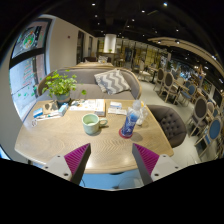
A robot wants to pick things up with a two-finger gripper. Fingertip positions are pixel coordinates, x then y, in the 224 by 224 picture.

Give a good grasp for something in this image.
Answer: [[128, 106], [143, 106]]

